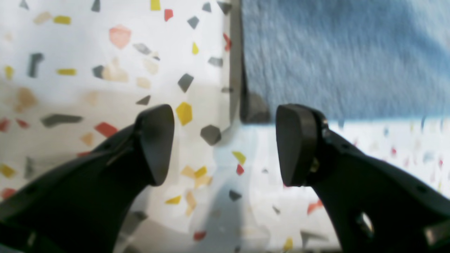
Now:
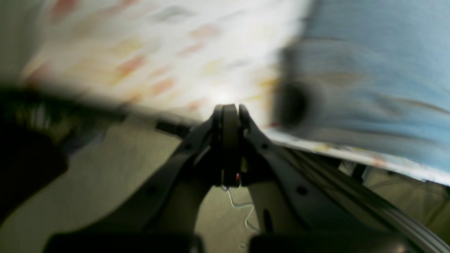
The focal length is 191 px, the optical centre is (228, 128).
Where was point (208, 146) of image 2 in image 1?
on the gripper
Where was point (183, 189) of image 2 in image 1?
on the gripper
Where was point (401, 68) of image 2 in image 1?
[373, 114]
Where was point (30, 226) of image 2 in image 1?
out of view
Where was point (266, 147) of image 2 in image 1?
on the gripper
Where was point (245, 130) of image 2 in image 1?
on the gripper
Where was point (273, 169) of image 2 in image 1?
on the gripper
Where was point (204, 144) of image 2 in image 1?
on the gripper
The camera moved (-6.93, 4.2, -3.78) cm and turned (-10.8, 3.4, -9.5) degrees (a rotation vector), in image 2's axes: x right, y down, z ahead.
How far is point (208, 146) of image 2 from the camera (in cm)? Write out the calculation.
Same point in image 1: it moves with the camera, so can't triangulate
Depth ≈ 9.1 cm
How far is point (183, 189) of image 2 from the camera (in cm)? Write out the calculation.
Same point in image 1: it moves with the camera, so can't triangulate
Depth ≈ 7.3 cm
